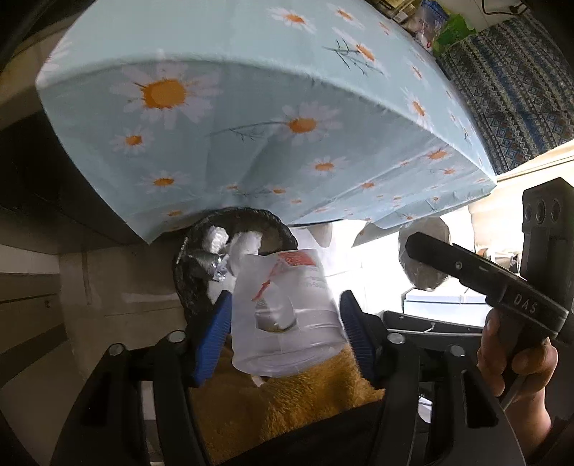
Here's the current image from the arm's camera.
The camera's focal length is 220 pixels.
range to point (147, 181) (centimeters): 19
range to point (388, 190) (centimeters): 39
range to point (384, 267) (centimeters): 136
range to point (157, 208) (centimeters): 28
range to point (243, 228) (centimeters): 46
